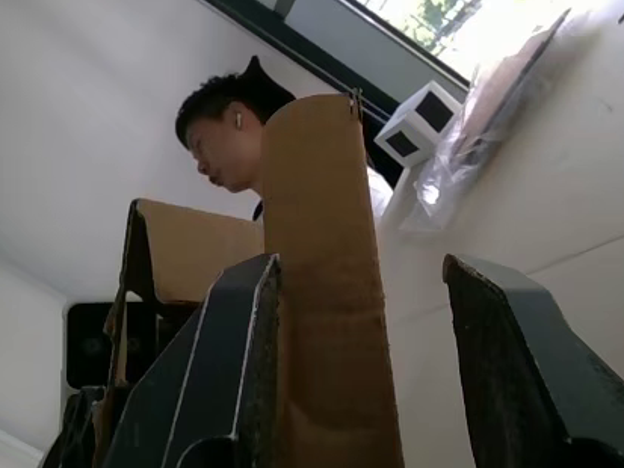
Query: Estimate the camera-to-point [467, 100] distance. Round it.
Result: 64 centimetres
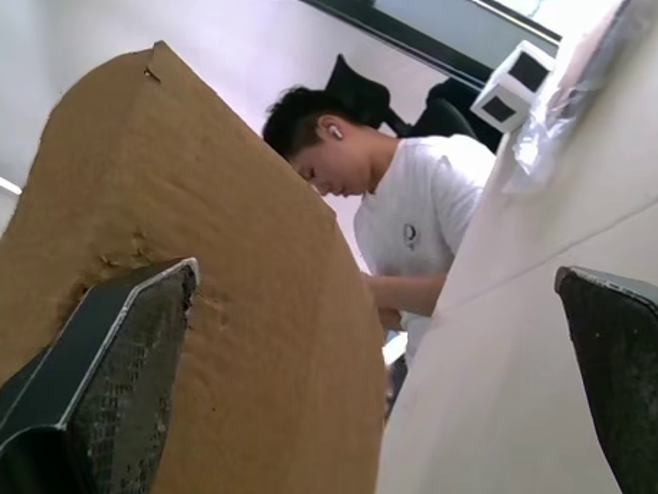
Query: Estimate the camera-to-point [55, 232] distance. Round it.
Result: 11 centimetres
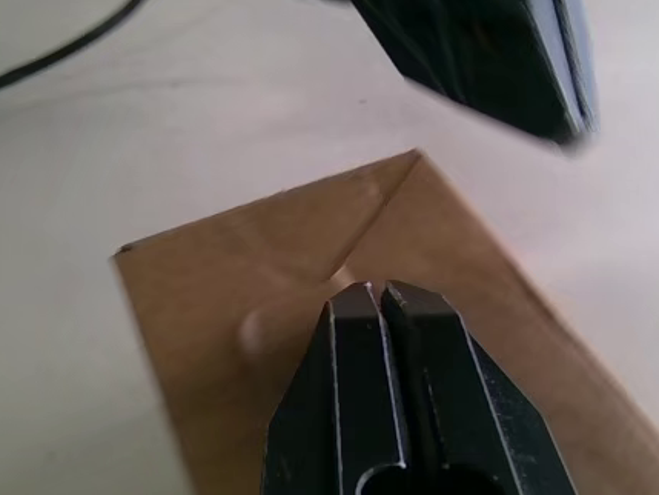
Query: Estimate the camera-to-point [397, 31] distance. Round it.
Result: 11 centimetres
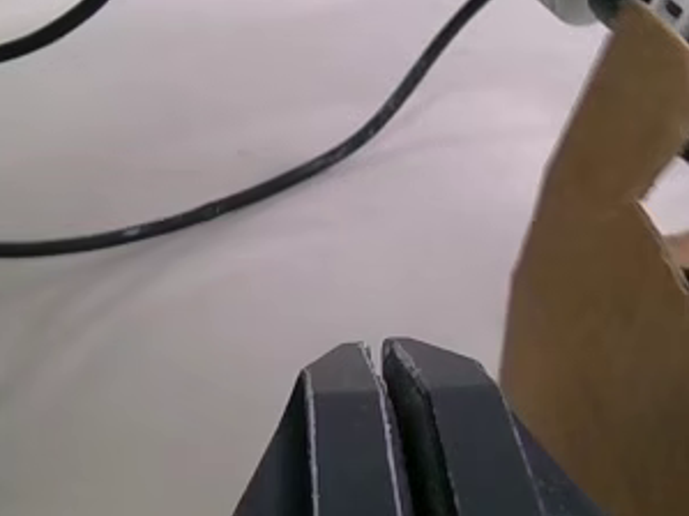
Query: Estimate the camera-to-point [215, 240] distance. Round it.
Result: 27 centimetres
